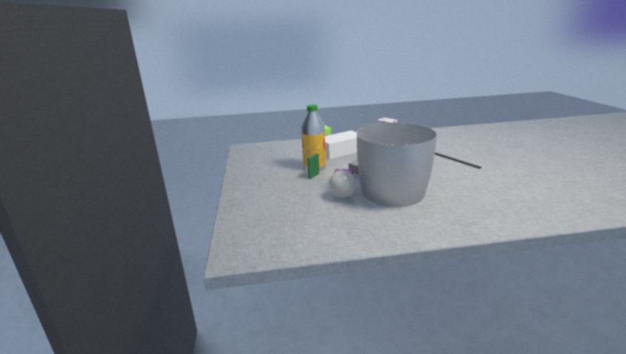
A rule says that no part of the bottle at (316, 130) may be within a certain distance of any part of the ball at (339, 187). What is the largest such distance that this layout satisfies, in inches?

5.5

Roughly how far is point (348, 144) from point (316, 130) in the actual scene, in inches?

7.3

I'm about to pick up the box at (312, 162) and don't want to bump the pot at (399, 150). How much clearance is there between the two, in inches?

5.5

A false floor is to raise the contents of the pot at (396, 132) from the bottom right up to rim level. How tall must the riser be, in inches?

5.9

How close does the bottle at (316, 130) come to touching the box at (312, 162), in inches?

0.4

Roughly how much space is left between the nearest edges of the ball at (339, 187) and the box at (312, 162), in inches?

4.1

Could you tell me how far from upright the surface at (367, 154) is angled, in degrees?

2

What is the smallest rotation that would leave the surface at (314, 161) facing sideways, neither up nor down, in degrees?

0

